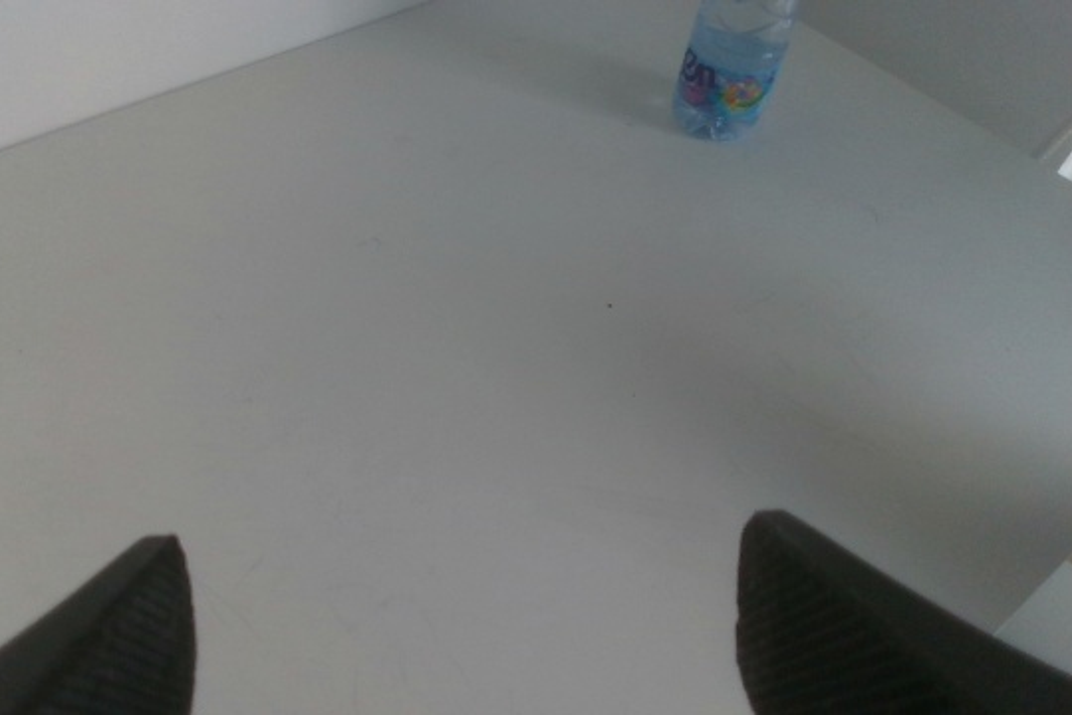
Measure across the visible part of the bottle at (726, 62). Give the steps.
True span ≈ 6.2 cm
Endpoints: (688, 51), (775, 77)
Span in the image = √((775 − 688)² + (77 − 51)²) = 91 px
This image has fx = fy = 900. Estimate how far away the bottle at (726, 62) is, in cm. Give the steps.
Distance from the camera = focal length × true span ÷ span in the image = 900 × 6.2 ÷ 91 = 61.3 cm
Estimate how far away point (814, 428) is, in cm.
50.5
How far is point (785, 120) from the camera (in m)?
0.687
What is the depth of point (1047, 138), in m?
0.687
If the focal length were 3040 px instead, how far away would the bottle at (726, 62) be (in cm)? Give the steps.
Distance from the camera = focal length × true span ÷ span in the image = 3040 × 6.2 ÷ 91 = 207.1 cm
